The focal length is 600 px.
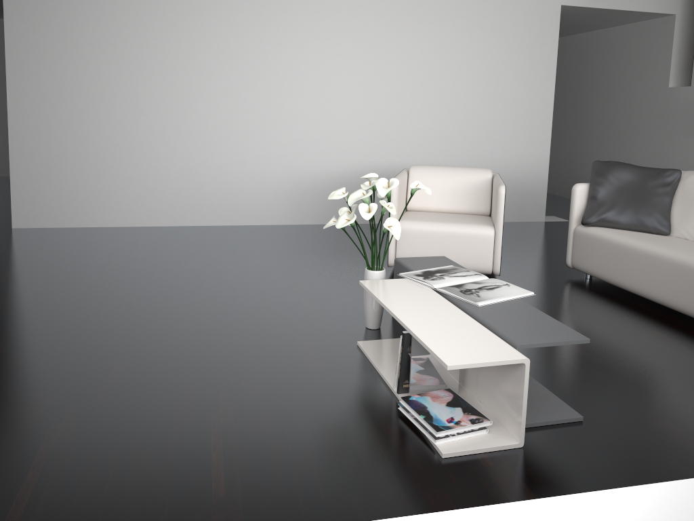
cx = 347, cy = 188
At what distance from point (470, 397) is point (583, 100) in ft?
21.8

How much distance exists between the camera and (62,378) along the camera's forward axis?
94.8 inches

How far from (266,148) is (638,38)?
15.2 feet

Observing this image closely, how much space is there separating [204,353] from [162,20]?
11.7 feet

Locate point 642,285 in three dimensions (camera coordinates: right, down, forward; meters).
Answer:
(1.75, 0.57, 3.53)

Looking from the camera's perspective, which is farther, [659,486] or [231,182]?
[231,182]

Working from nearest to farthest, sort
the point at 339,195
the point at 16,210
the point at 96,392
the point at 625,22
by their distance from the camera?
1. the point at 96,392
2. the point at 339,195
3. the point at 16,210
4. the point at 625,22

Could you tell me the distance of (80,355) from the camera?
2.64 meters

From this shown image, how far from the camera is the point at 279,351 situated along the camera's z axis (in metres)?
2.75

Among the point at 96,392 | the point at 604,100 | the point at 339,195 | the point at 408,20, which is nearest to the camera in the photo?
the point at 96,392

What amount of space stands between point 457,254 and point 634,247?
42.0 inches

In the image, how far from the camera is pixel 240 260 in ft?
14.3

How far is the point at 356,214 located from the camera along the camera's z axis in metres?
5.93

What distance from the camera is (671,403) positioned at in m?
2.35

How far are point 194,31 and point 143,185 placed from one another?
1.46 m

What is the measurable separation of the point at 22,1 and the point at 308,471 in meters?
4.78

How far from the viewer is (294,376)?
2.49 metres

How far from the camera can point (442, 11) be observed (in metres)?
5.86

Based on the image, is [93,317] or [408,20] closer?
[93,317]

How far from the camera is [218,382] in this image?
2418 mm

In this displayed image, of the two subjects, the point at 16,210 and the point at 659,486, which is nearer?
the point at 659,486

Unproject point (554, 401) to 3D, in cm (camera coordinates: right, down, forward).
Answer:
(80, 82, 230)

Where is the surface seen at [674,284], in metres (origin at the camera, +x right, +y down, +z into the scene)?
(1.82, 0.53, 3.31)
